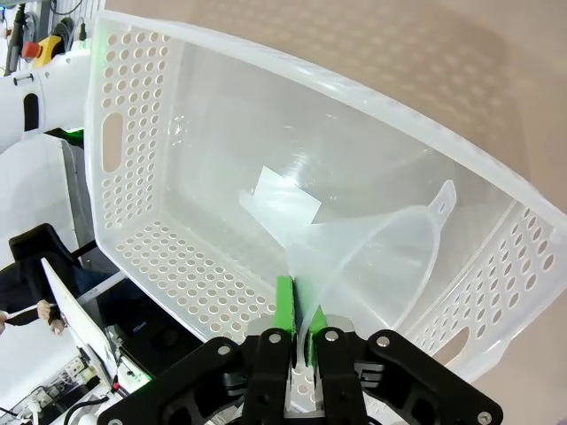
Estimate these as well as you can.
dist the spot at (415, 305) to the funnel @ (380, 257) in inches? 1.8
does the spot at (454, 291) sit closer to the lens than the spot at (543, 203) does No
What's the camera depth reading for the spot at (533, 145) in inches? 5.2
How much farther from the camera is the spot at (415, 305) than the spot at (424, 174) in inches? 1.4
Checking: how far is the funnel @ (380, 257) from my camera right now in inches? 7.9
